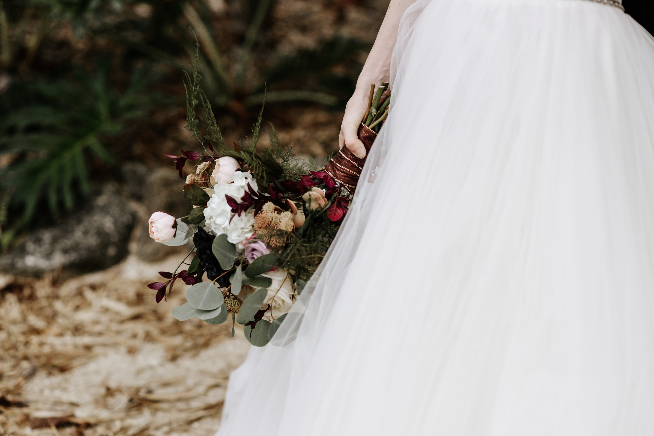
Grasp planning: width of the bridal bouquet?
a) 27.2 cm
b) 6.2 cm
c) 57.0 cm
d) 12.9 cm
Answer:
a
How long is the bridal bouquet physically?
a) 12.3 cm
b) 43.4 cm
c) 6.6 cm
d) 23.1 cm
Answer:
b
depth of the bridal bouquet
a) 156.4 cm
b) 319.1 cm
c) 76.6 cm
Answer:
c
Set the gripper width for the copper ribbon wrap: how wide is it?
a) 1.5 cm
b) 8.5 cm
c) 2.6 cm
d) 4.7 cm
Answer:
d
